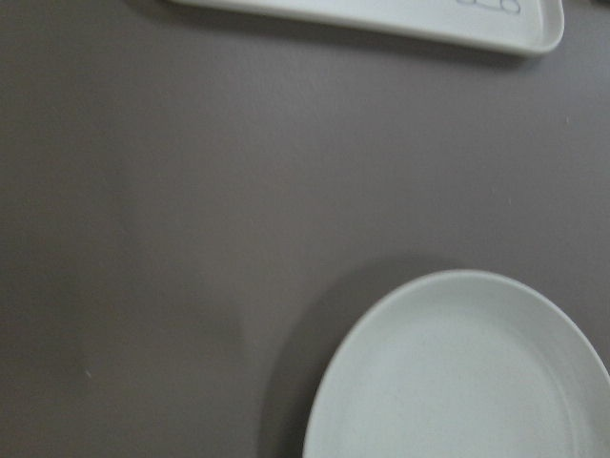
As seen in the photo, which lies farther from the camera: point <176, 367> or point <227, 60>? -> point <227, 60>
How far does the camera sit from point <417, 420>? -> approx. 0.251 m
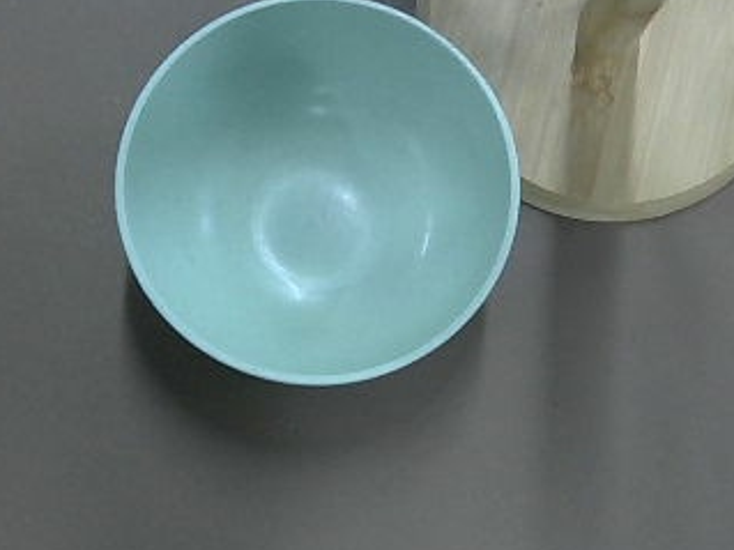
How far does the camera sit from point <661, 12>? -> approx. 0.414 m
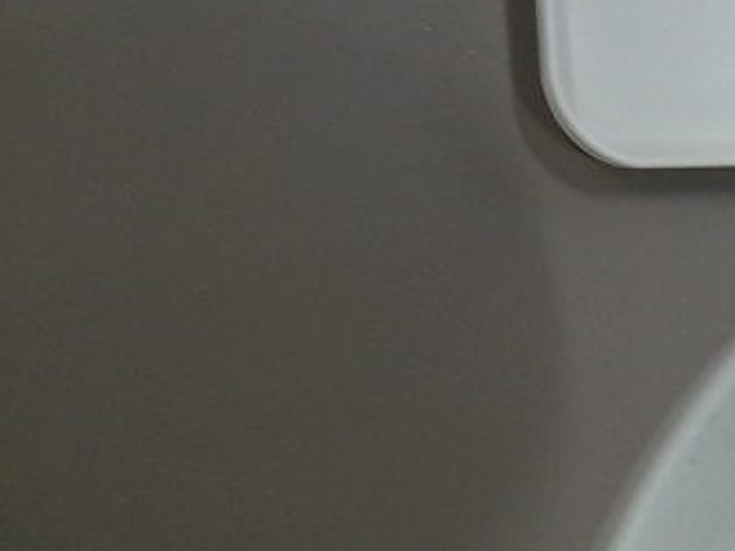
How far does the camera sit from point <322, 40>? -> approx. 0.328 m
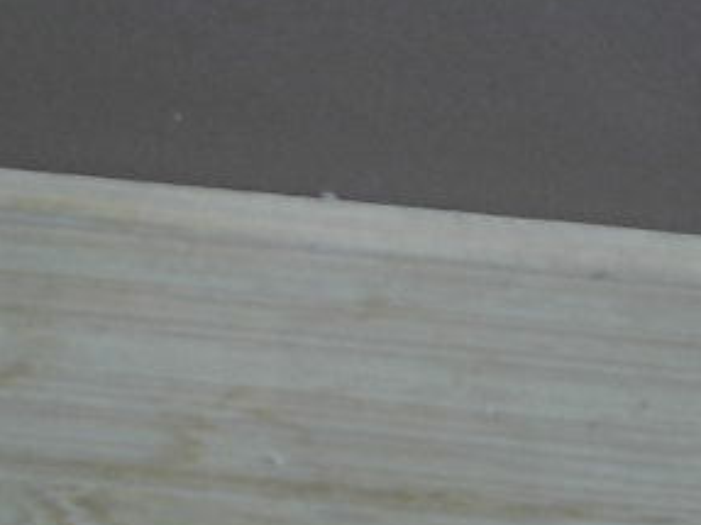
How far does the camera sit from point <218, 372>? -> approx. 0.162 m
